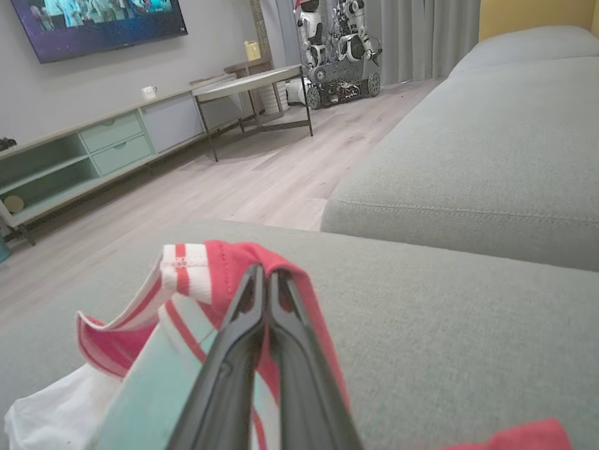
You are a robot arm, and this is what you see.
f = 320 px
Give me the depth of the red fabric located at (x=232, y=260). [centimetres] around 10.6 cm
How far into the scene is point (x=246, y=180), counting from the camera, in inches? around 71.5 in
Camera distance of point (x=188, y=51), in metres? around 2.771 m
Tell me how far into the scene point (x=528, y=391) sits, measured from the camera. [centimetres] around 19.2 cm
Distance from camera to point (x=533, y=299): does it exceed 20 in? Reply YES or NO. NO
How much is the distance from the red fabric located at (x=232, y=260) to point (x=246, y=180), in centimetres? around 175.3 cm
